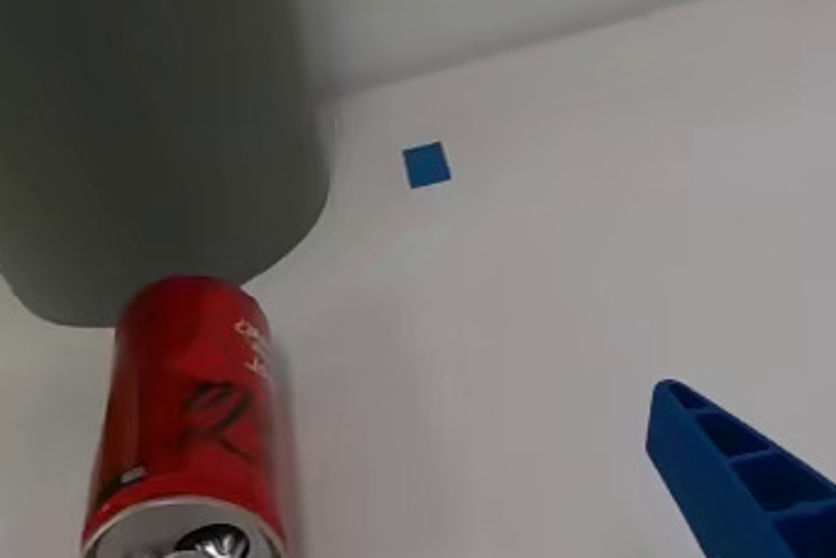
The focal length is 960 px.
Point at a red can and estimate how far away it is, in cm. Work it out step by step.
Pixel: (182, 522)
Opposite edges: (96, 463), (272, 463)
Apparent span = 272 - 96 = 176 px
Actual span ≈ 4.7 cm
Depth = focal length * actual span / apparent span = 960 * 4.7 / 176 = 25.6 cm
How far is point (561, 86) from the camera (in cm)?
48.3
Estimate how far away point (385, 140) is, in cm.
48.4
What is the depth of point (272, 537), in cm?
23.7
